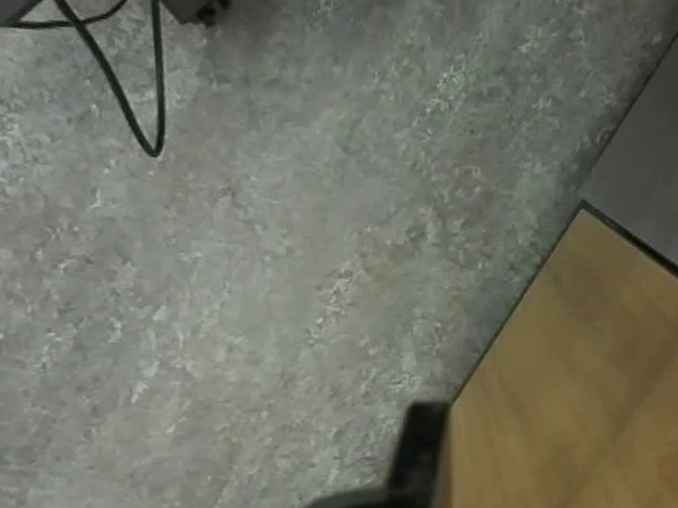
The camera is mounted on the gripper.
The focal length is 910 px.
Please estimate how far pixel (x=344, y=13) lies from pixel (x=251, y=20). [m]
about 0.120 metres
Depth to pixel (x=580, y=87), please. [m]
about 1.217 metres
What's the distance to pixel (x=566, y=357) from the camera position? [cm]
about 84.5 centimetres
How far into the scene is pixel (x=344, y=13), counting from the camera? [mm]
about 1236 millimetres
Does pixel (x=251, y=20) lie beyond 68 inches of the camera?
no
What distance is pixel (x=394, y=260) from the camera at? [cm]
about 128.7 centimetres
